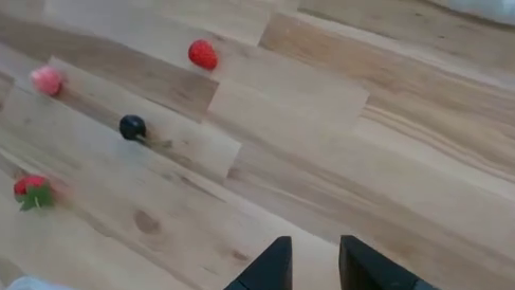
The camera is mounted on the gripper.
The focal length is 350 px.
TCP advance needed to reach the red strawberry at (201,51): 25 cm.
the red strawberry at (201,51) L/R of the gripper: Left.
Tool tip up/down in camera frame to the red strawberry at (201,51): Up.
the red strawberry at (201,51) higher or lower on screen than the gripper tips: Higher.
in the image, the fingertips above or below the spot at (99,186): Below.
